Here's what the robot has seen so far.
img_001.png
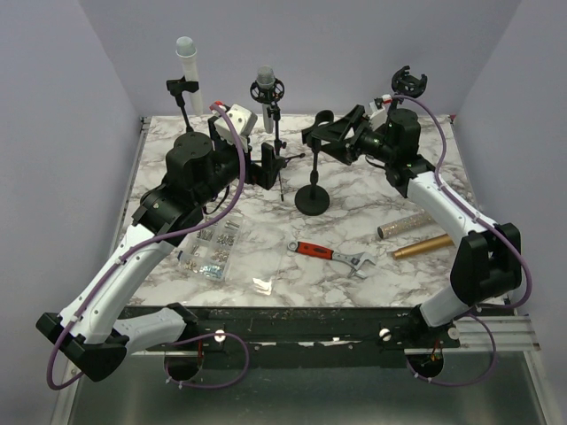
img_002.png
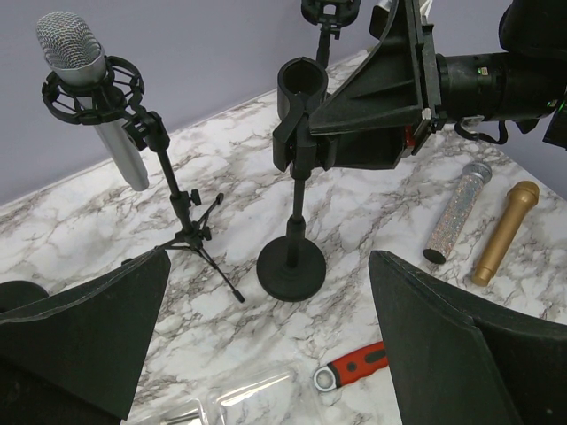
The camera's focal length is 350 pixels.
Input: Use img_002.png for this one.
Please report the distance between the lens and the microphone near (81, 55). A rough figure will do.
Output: 30 centimetres
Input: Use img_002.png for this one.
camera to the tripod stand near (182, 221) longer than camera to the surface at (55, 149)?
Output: no
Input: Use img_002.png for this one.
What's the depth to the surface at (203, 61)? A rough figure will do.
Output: 64 centimetres
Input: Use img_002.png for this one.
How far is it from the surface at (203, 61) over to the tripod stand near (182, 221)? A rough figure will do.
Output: 34 centimetres
